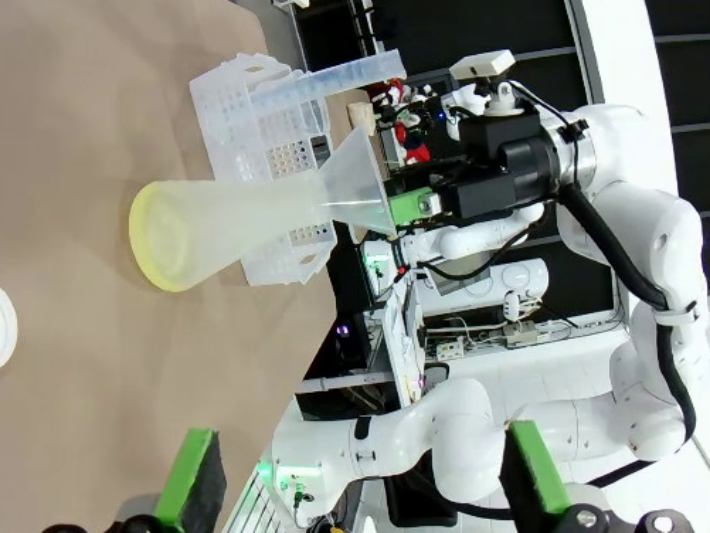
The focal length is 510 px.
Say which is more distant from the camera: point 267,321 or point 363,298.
That would be point 363,298.

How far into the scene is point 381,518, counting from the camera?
Its depth is about 309.8 centimetres.

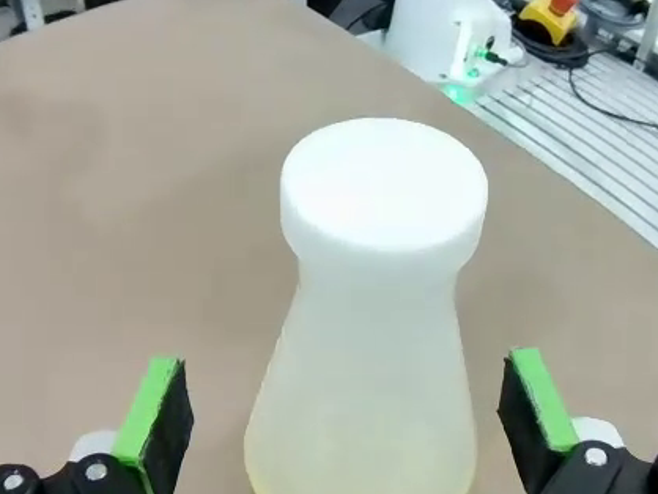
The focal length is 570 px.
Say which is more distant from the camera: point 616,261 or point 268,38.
That would be point 268,38.

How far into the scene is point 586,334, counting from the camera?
Its depth is about 30.4 centimetres.

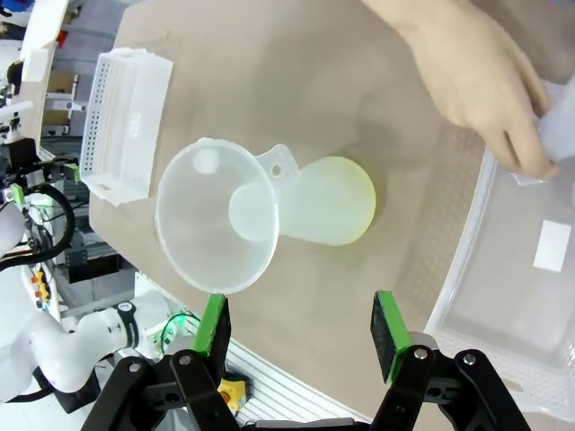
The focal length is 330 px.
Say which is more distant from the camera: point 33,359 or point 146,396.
That would be point 33,359.

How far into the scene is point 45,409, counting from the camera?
Its depth is about 170.5 centimetres.

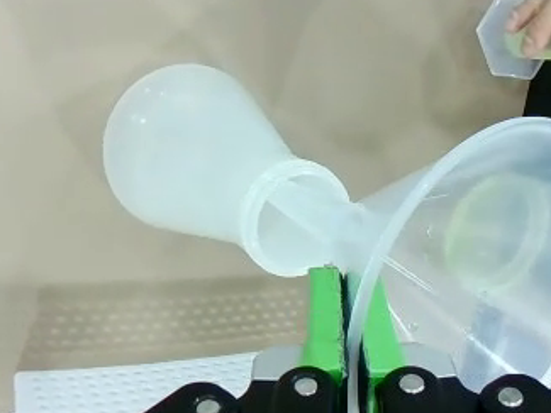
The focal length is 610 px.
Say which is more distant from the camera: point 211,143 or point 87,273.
That would be point 87,273.

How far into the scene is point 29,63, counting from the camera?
Its depth is about 33.0 centimetres.

